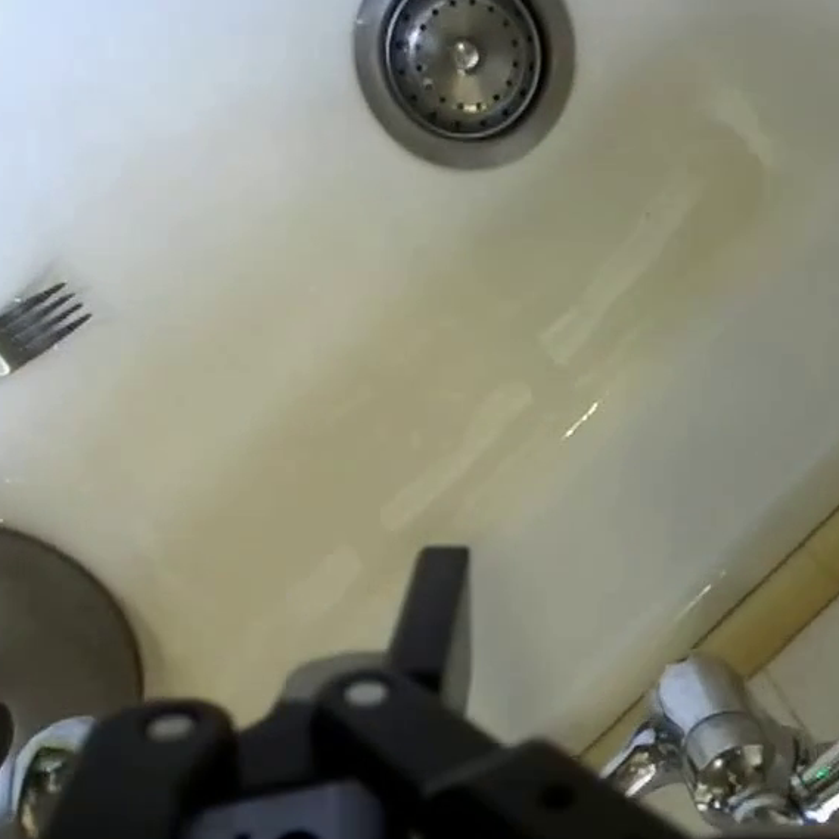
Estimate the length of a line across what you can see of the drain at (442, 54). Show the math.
True size ≈ 11.0 cm
Edge pixels: (356, 54), (569, 54)
Size in pixels = 569 - 356 = 213 px
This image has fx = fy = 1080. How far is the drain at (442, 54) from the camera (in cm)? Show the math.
Distance from the camera = focal length * true size / size in pixels = 1080 * 11.0 / 213 = 55.8 cm
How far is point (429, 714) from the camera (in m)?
0.11
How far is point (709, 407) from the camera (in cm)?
60.6
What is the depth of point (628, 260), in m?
0.59
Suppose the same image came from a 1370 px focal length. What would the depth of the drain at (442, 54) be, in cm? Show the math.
Distance from the camera = focal length * true size / size in pixels = 1370 * 11.0 / 213 = 70.8 cm
